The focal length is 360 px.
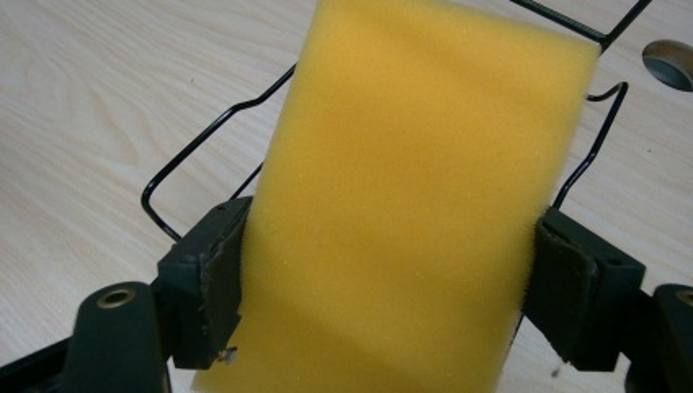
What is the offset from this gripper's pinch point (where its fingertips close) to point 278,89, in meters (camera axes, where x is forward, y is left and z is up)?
(0.126, 0.054, 0.078)

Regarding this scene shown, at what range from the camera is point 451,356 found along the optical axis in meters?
0.082

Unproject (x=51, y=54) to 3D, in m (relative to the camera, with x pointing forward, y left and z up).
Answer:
(0.246, 0.205, 0.098)

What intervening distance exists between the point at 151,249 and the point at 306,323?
0.145 m

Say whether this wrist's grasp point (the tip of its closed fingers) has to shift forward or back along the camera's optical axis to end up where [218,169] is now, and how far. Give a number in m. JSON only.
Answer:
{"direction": "forward", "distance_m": 0.101}

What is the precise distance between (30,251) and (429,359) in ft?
0.714

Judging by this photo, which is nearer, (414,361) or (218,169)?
(414,361)

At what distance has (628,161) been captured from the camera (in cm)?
22.3

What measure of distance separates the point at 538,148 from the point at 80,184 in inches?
9.27

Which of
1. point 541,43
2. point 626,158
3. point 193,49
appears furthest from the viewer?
point 193,49

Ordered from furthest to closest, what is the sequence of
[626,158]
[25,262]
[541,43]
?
[626,158], [25,262], [541,43]

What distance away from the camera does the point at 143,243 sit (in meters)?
0.193

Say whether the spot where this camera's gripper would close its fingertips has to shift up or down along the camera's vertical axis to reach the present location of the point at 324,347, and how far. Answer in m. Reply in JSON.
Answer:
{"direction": "down", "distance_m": 0.029}

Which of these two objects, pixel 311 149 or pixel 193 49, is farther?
pixel 193 49

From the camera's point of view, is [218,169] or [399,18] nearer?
[399,18]

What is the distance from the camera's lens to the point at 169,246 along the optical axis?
193 millimetres

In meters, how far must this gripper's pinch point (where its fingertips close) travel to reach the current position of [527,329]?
0.123

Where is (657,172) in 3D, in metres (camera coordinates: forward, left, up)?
(0.220, -0.195, 0.015)

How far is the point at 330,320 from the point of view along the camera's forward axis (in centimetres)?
8.3

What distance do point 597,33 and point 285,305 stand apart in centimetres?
31.2

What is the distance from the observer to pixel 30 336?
0.173 metres

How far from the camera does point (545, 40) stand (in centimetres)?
7.8

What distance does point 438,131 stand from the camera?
3.12 inches

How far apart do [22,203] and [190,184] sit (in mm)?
93

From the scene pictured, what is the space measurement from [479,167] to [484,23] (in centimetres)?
3.2

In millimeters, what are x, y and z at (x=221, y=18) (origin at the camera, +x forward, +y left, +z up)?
(264, 93, 132)

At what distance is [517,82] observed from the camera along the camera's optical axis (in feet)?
0.256
